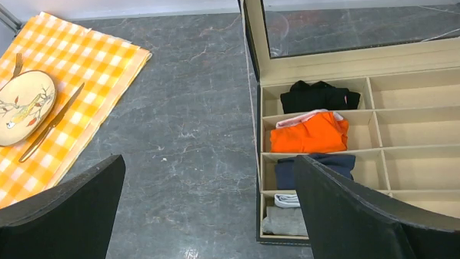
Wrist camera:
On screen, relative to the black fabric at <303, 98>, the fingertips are lower.
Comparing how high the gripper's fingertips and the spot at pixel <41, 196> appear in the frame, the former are higher.
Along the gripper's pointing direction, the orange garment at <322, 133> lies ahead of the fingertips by 17.3 cm.
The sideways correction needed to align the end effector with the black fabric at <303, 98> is 14.3 cm to the right.
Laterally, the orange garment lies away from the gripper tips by 15.6 cm to the right.
